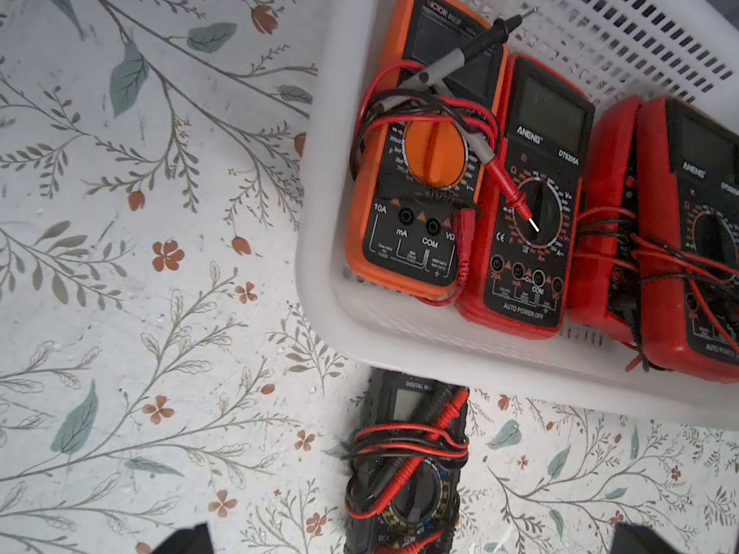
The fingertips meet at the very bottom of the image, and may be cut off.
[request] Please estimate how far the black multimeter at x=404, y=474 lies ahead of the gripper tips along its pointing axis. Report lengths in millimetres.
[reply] 121 millimetres
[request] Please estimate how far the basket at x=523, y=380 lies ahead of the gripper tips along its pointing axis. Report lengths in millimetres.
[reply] 112 millimetres
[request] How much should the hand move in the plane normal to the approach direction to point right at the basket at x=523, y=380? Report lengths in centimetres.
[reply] 5.8 centimetres to the right, 3.8 centimetres down
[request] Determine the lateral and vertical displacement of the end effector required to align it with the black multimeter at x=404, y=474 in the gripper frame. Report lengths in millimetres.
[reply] 1 millimetre to the left; 107 millimetres down
